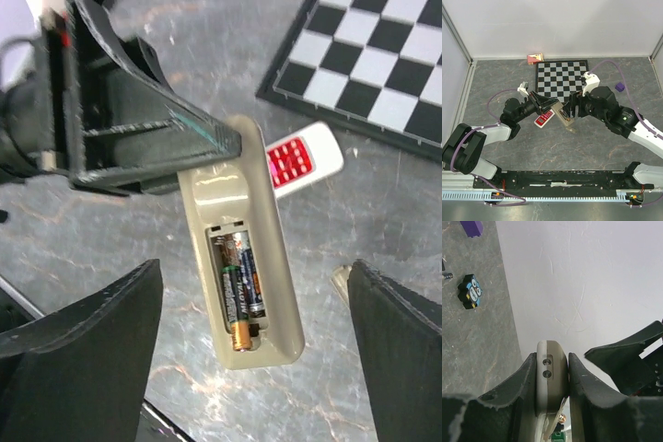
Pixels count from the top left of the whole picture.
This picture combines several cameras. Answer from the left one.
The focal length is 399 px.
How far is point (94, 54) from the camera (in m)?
0.21
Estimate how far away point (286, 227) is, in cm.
40.7
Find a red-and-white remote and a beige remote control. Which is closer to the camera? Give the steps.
Red-and-white remote: at (299, 158), depth ~ 39.9 cm
Beige remote control: at (240, 230), depth ~ 20.1 cm
Depths: 20.1 < 39.9
Answer: beige remote control
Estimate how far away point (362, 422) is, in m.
0.35
